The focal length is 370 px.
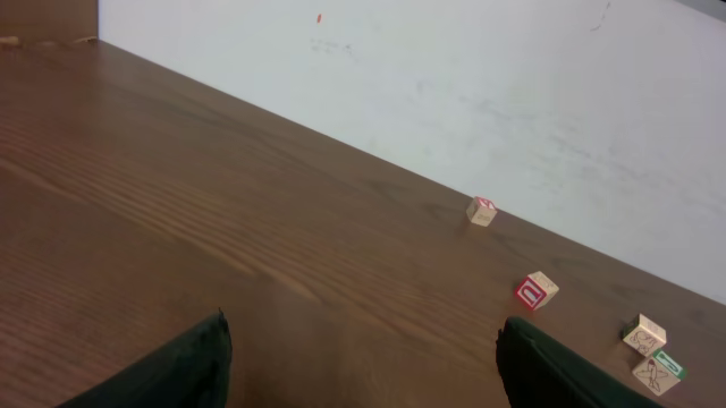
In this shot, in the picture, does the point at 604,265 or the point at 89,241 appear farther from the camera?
the point at 604,265

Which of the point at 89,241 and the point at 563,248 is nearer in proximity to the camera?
the point at 89,241

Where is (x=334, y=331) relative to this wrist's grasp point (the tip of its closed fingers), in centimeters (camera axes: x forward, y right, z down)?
(21.1, -2.5, 7.1)

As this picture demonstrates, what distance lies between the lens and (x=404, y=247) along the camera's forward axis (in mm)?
440

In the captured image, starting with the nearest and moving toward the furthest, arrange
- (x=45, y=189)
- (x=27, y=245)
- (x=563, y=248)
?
(x=27, y=245) < (x=45, y=189) < (x=563, y=248)

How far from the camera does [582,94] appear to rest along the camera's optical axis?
1.722 feet

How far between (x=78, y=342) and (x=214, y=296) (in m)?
0.089

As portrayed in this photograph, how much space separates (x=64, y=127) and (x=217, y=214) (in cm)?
20.9

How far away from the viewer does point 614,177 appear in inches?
22.42

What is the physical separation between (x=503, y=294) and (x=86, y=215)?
1.410 feet

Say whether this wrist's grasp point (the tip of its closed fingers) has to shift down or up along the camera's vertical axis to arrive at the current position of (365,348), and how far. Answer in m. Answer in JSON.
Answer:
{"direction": "down", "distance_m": 0.084}

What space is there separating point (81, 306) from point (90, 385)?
0.061 metres

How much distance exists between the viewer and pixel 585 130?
54.6cm

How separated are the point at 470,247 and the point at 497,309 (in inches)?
4.15

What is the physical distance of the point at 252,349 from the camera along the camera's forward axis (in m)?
0.268

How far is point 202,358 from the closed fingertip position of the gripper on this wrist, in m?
0.038

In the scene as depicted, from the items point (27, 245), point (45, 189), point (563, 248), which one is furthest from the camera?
point (563, 248)

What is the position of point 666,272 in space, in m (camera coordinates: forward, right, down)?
(0.627, 0.518, 0.116)

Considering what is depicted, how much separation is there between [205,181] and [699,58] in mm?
643

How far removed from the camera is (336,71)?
0.580 metres

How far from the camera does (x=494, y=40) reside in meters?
0.516

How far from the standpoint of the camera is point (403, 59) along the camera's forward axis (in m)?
0.552

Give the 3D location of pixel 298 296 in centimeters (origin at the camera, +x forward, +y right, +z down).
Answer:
(32.4, -5.9, 8.0)

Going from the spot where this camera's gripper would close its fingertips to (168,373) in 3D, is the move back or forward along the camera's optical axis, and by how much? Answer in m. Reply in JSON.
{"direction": "back", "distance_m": 0.028}

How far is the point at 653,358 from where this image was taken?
379 millimetres

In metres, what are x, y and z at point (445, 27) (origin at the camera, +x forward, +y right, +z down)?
(0.522, 0.113, -0.253)

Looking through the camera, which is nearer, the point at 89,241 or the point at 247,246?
the point at 89,241
